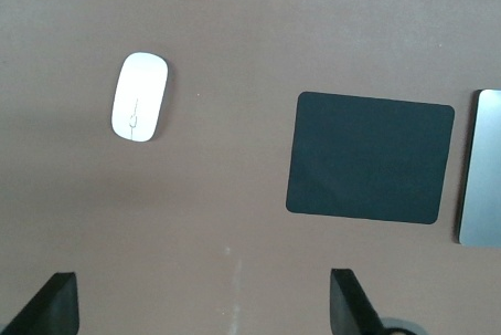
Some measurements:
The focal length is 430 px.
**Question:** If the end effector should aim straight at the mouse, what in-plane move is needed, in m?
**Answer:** left 0.107 m, then up 0.060 m

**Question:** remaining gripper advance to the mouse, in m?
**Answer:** 0.376 m

